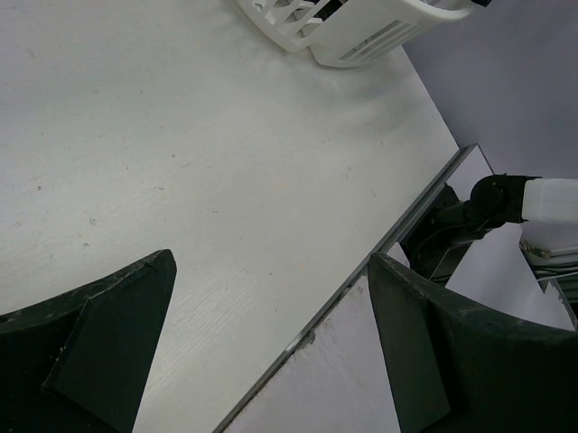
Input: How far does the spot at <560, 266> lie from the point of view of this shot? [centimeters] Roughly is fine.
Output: 74 centimeters
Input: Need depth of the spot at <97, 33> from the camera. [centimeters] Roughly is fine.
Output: 33 centimeters
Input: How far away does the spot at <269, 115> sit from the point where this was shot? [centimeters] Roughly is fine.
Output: 43 centimeters
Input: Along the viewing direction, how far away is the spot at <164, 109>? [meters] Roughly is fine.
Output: 0.35 meters
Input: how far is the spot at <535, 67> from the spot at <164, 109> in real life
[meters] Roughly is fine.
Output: 0.64 meters
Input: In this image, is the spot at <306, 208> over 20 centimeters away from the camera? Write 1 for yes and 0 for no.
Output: 1
